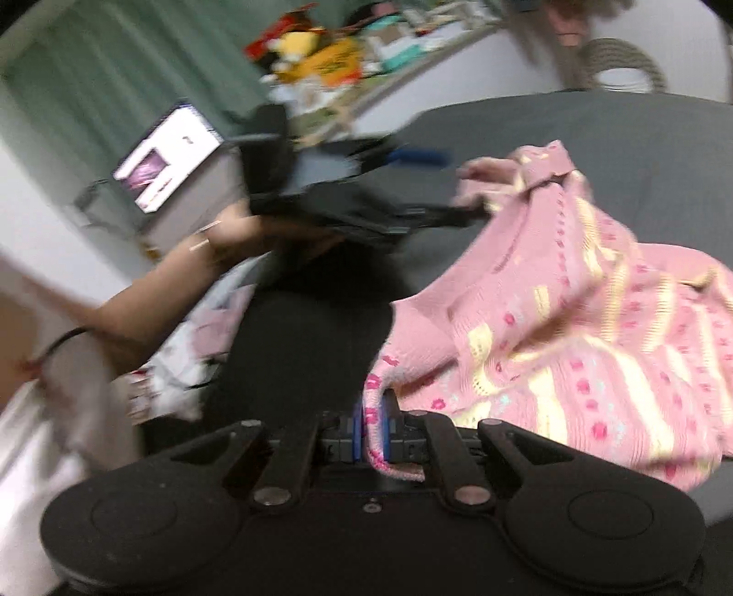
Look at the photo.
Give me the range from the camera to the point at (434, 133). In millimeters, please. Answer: 740
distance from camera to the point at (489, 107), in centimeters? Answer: 67.7
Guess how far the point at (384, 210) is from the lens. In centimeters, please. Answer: 22.6
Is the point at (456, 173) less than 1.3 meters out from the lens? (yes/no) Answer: yes
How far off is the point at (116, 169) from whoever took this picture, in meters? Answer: 0.753
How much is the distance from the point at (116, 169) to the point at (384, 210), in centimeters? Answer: 103.4
